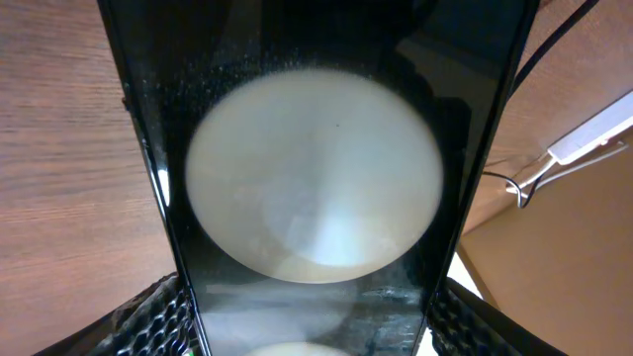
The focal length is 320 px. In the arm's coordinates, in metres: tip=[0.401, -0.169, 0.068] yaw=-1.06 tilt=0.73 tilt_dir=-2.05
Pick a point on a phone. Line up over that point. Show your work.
Phone: pixel (315, 107)
Going straight down, the gripper lands at: (313, 292)
Error right in the image ~ 0.011 m
Error up in the image ~ 0.051 m
Image right, in the arm's axes = (cos(yaw), sin(yaw)) = (cos(-1.06), sin(-1.06)) = (0.489, -0.872)
Image up, in the arm's axes = (-sin(yaw), cos(yaw)) = (0.872, 0.489)
Move = error right * image right + error up * image up = 0.011 * (0.489, -0.872) + 0.051 * (0.872, 0.489) = (0.050, 0.015) m
New position = tip + move = (0.401, -0.169) + (0.050, 0.015) = (0.451, -0.154) m
Length of the move = sqrt(0.050**2 + 0.015**2) = 0.052 m
Already lined up (within 0.02 m)? 0.052 >= 0.02, so no
